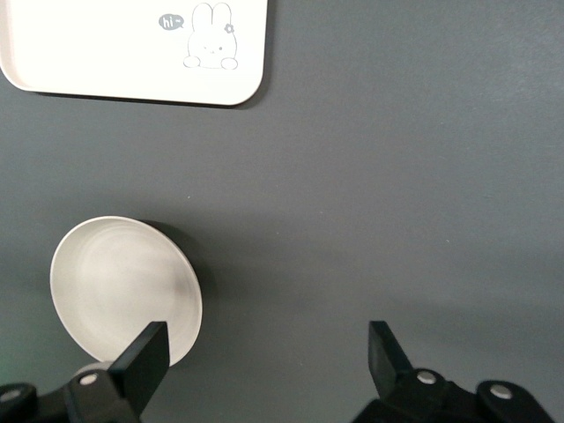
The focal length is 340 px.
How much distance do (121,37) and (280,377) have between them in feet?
1.412

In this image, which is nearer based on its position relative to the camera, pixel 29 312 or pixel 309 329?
pixel 309 329

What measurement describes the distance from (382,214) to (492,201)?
0.105 meters

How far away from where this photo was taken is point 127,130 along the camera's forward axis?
0.386 metres

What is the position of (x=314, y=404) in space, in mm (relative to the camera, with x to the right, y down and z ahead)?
(37, 237, 418)

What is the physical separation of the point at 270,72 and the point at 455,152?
0.199 metres

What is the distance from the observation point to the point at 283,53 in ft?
1.115

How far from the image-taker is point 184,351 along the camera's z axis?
403mm

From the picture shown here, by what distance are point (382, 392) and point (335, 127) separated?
0.268m

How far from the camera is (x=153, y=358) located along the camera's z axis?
5.39 inches

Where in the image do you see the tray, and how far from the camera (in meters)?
(107, 43), 0.367 meters

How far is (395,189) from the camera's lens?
34.8 cm

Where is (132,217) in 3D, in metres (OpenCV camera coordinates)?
(-0.182, 0.005, 0.408)

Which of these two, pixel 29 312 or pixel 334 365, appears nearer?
pixel 334 365

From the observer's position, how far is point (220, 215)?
0.387 metres

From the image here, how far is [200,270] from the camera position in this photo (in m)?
0.406

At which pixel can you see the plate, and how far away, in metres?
[114,282], 0.426 metres

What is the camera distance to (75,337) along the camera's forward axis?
0.431 meters

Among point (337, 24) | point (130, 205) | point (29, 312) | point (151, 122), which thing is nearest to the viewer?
point (337, 24)
